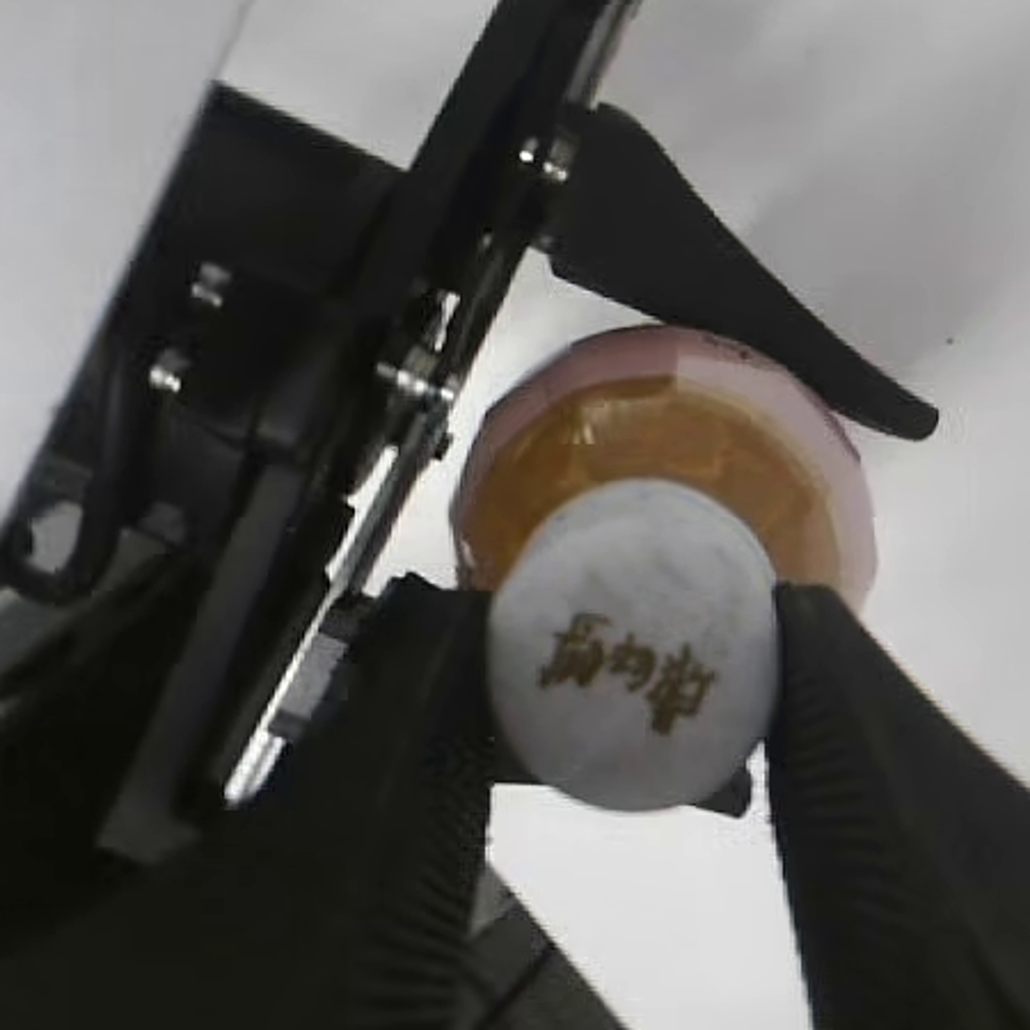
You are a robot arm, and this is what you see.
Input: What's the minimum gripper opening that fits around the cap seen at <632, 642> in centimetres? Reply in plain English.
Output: 2.8 cm wide.
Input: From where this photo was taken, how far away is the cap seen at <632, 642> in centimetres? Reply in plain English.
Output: 10.8 cm from the camera.
